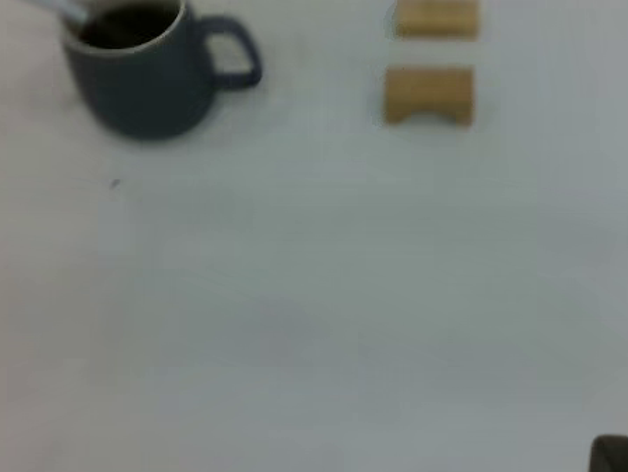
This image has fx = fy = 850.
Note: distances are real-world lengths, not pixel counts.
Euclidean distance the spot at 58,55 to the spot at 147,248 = 188 millimeters
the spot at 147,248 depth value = 554 millimeters
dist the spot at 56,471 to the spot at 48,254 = 144 millimeters
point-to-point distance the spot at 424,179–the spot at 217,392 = 197 millimeters
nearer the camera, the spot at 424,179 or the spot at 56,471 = the spot at 56,471
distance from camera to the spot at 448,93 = 570 millimeters
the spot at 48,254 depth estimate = 556 millimeters
